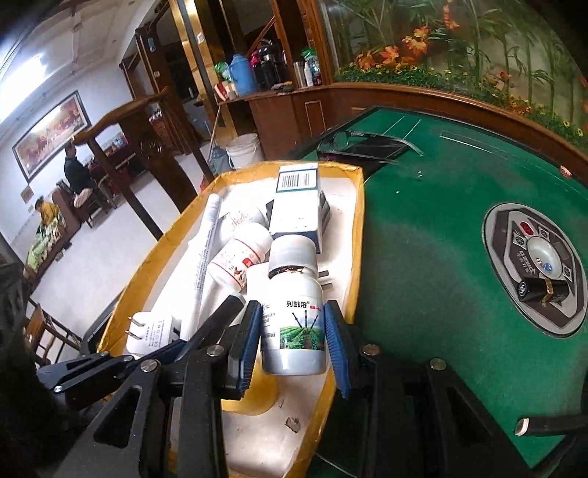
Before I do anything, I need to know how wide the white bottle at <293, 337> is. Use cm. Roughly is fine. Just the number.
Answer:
3
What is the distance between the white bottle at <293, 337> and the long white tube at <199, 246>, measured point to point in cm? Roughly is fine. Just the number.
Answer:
13
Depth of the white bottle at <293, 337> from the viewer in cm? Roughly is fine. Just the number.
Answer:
10
